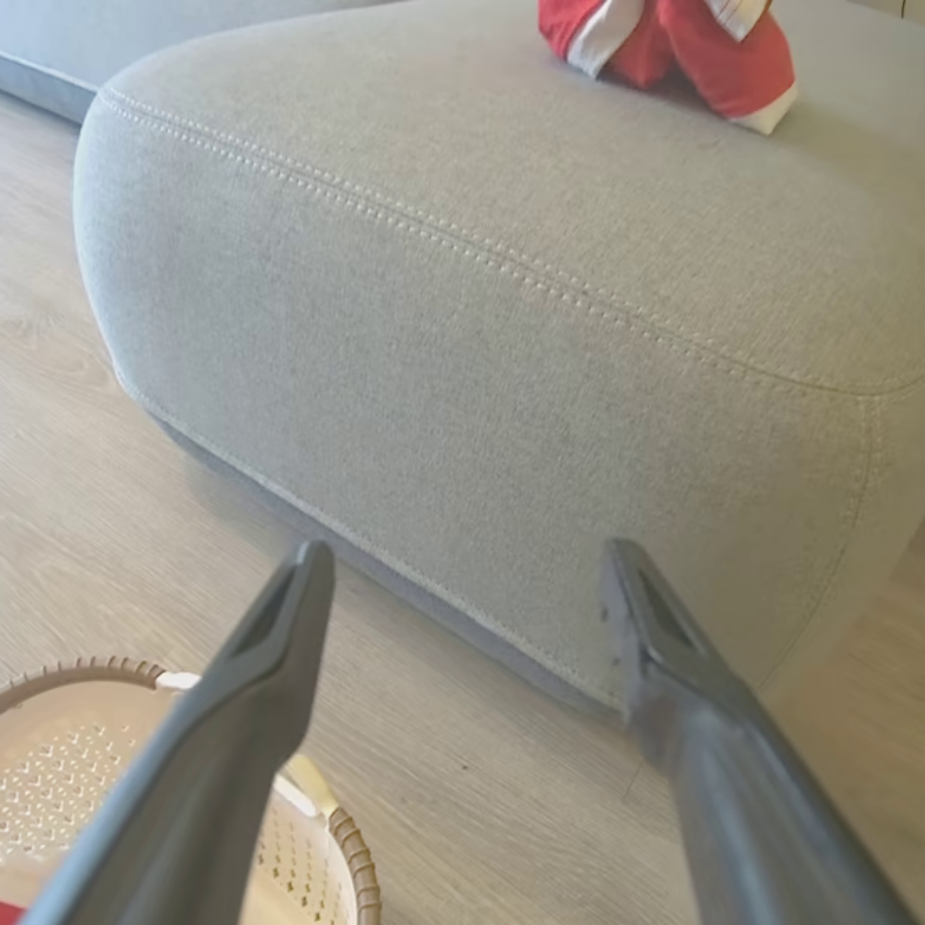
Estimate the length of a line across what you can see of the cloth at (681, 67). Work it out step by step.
True size ≈ 12.3 cm
Endpoints: (576, 67), (792, 67)
Apparent size = 792 − 576 = 216 px
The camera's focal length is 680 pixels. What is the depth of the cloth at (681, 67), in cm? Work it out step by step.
Depth = focal length × true size / apparent size = 680 × 12.3 / 216 = 38.7 cm
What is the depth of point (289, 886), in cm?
38.1
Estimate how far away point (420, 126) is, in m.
0.361
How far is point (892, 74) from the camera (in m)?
0.566
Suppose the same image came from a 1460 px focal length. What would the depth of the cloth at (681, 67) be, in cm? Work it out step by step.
Depth = focal length × true size / apparent size = 1460 × 12.3 / 216 = 83.1 cm
